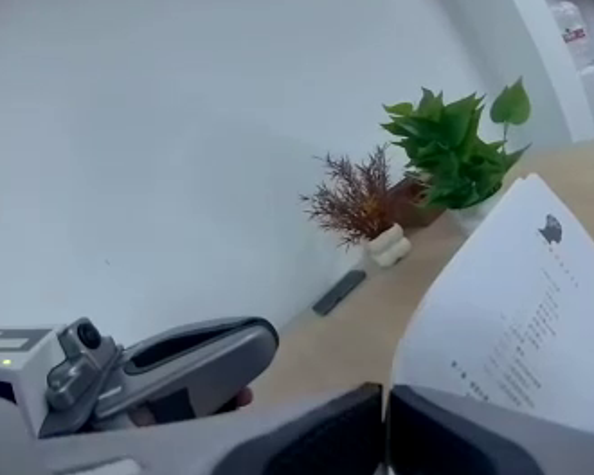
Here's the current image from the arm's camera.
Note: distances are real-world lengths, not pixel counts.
**Question:** I'd like to know the distance between the spot at (350, 40) and the spot at (474, 108). Answer in a sentence.
**Answer:** The 3D distance between the spot at (350, 40) and the spot at (474, 108) comes to 70.4 cm.

**Question:** I'd like to know the distance between the spot at (486, 94) and the spot at (560, 179). Answer in a sentence.
**Answer:** The 3D distance between the spot at (486, 94) and the spot at (560, 179) comes to 81.9 cm.

**Question:** I'd like to know the distance between the spot at (488, 107) and the spot at (249, 26). Answer in a sentence.
**Answer:** The 3D distance between the spot at (488, 107) and the spot at (249, 26) comes to 102.9 cm.

**Question:** Out of the spot at (474, 108) and the spot at (488, 107), which is closer in? Answer in a sentence.
**Answer:** From the camera's viewpoint, the closer of the spot at (474, 108) and the spot at (488, 107) is the spot at (474, 108).

